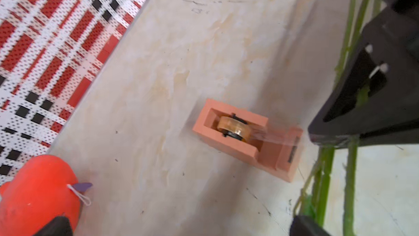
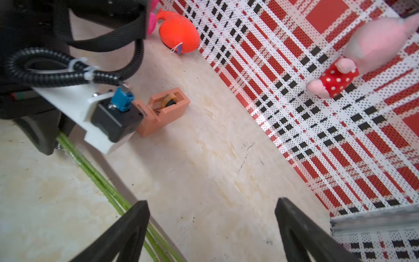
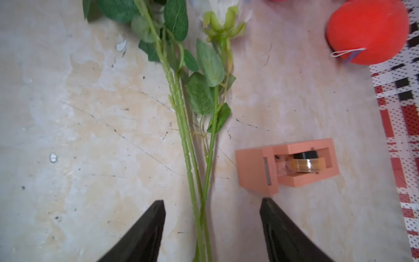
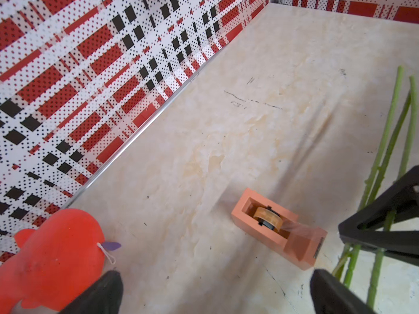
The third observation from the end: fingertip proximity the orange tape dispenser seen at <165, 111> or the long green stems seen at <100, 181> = The long green stems.
